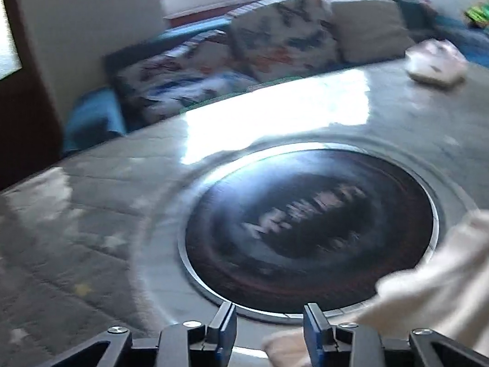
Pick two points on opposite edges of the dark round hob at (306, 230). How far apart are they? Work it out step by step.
True span: about 21.6 cm
Endpoints: (184, 245), (434, 216)
Apparent span = sqrt((434 - 184)^2 + (245 - 216)^2) = 252 px
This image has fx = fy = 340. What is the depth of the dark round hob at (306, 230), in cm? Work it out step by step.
Depth = focal length * true span / apparent span = 340 * 21.6 / 252 = 29.1 cm
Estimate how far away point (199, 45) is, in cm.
158.2
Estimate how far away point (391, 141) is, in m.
0.371
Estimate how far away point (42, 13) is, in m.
1.254
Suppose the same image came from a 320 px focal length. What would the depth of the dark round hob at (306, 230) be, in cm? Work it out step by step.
Depth = focal length * true span / apparent span = 320 * 21.6 / 252 = 27.4 cm
